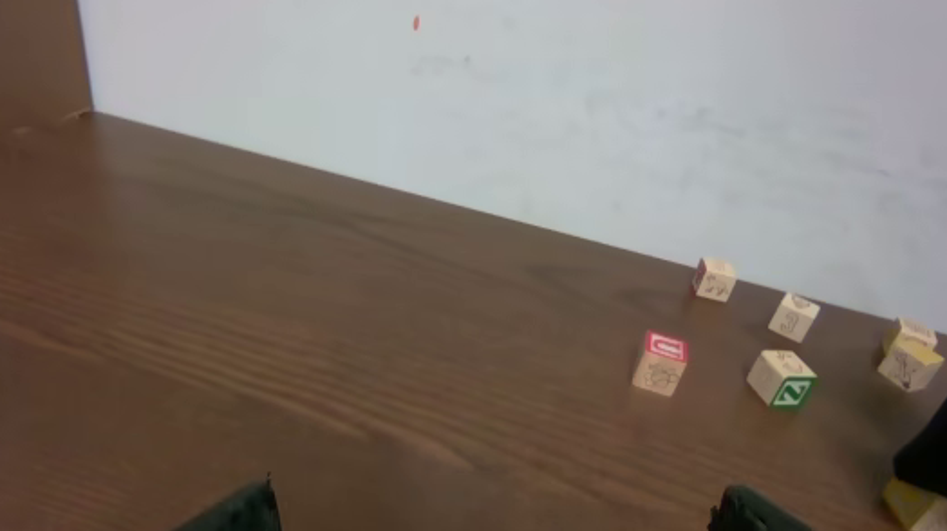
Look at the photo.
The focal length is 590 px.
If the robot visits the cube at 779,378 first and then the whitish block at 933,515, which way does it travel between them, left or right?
right
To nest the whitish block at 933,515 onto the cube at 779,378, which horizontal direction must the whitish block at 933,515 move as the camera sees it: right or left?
left
